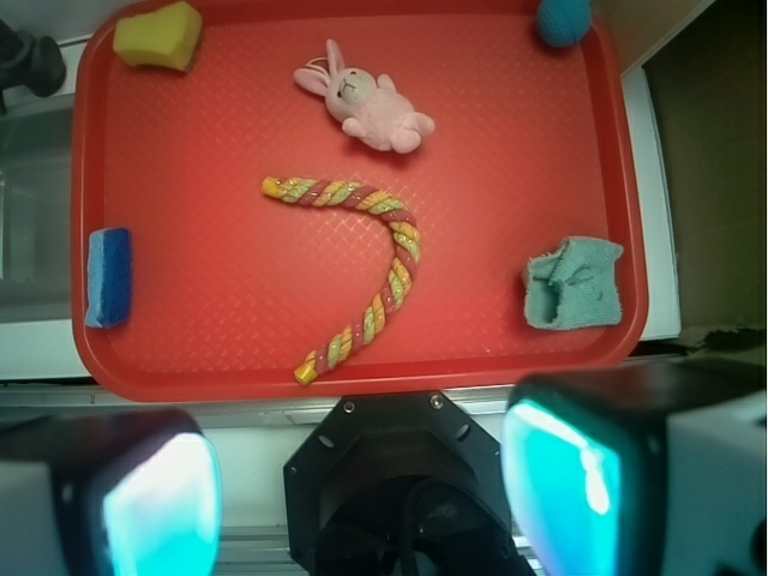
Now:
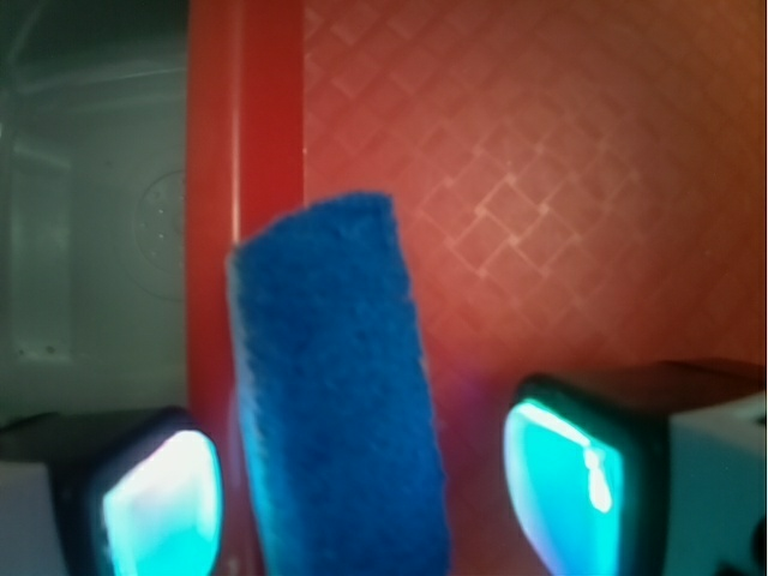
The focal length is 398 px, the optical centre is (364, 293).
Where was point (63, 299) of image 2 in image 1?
[32, 255]
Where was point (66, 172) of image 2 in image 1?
[34, 201]
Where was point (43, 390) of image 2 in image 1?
[22, 294]
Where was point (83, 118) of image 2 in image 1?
[41, 178]
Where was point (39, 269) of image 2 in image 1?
[21, 243]
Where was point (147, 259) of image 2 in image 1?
[68, 237]
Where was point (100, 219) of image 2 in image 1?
[49, 221]
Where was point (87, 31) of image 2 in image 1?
[42, 144]
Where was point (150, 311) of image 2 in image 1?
[69, 258]
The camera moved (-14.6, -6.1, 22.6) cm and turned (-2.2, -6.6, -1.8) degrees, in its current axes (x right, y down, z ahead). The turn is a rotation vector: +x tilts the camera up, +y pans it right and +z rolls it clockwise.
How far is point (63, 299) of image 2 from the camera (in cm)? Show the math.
Match in image 1: (32, 255)
Lens distortion: too large to triangulate
Estimated depth ≈ 14.9 cm
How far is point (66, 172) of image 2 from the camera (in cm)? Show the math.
Match in image 1: (34, 201)
Lens distortion: too large to triangulate
Estimated depth ≈ 14.8 cm
